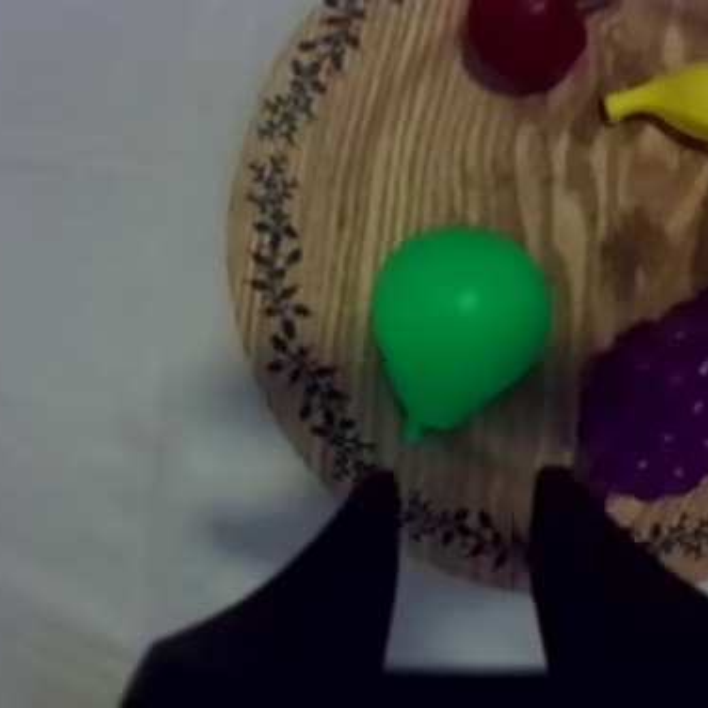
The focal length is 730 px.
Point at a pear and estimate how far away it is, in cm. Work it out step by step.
Position in the image: (462, 339)
Edges: (379, 352), (548, 290)
Span in pixels = sqrt((548 - 379)^2 + (352 - 290)^2) = 180 px
True span ≈ 6.9 cm
Distance from the camera = focal length * true span / span in pixels = 730 * 6.9 / 180 = 28.0 cm
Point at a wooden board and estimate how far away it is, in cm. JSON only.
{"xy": [385, 168], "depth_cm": 31.6}
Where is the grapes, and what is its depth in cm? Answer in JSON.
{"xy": [699, 386], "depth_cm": 27.0}
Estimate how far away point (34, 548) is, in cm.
36.3
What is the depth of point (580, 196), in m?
0.314
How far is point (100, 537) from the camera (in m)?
0.357
